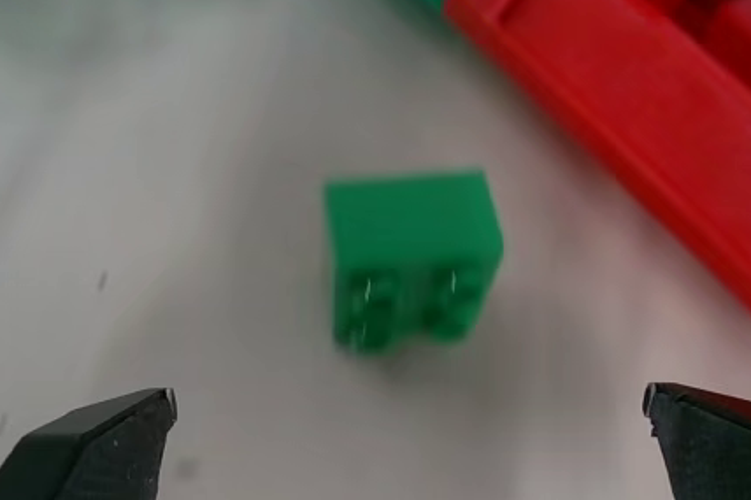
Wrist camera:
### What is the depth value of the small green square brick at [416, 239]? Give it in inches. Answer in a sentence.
In camera coordinates, the small green square brick at [416, 239] has a depth of 4.6 in.

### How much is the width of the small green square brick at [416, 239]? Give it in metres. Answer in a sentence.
The small green square brick at [416, 239] is approximately 0.028 m in width.

